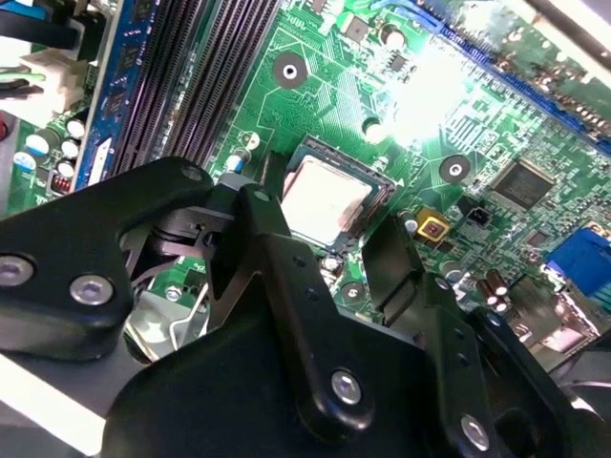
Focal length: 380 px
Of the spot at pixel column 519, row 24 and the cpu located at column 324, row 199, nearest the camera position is the spot at pixel column 519, row 24.
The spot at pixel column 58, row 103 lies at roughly 12 centimetres from the camera.
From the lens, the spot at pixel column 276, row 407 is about 6 centimetres away.
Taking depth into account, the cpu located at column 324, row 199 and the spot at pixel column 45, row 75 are 10 centimetres apart.
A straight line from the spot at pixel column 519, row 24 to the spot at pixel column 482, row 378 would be 7 centimetres long.
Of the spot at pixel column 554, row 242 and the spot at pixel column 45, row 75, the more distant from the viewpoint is the spot at pixel column 554, row 242.
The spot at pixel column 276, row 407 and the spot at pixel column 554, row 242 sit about 16 centimetres from each other.
